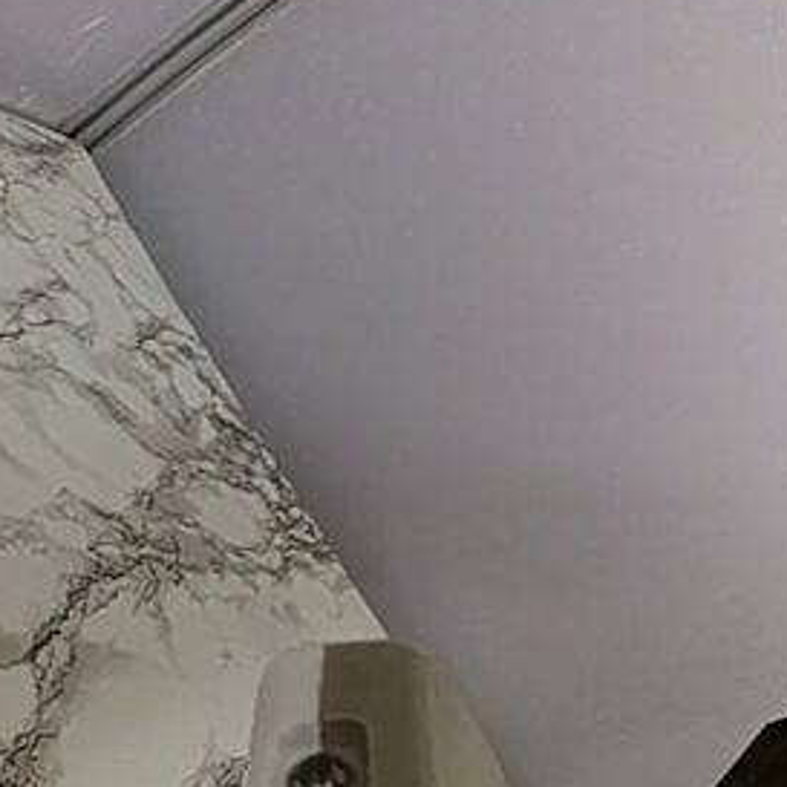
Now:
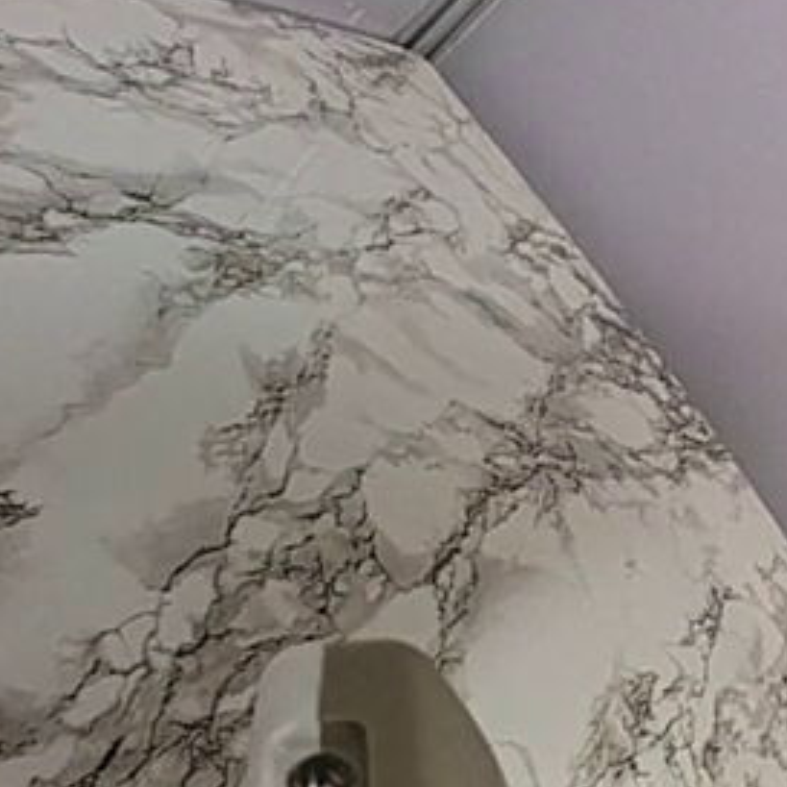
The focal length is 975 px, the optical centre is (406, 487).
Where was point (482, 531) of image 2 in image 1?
[82, 616]
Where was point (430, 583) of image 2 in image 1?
[29, 662]
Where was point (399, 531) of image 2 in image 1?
[2, 611]
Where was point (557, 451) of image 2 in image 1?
[161, 544]
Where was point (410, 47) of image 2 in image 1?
[73, 137]
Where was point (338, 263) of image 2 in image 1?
out of view
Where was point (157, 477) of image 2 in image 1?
out of view
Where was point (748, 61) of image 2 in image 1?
[390, 184]
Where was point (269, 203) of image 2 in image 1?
out of view
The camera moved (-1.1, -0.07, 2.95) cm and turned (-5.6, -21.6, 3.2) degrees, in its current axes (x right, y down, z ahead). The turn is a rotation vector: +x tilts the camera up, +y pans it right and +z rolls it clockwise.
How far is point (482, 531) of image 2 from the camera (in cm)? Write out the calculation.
Same point in image 1: (82, 616)
Lens distortion: too large to triangulate
Estimated depth ≈ 42.6 cm
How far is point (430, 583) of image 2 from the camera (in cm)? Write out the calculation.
Same point in image 1: (29, 662)
Lens distortion: too large to triangulate
Estimated depth ≈ 38.0 cm
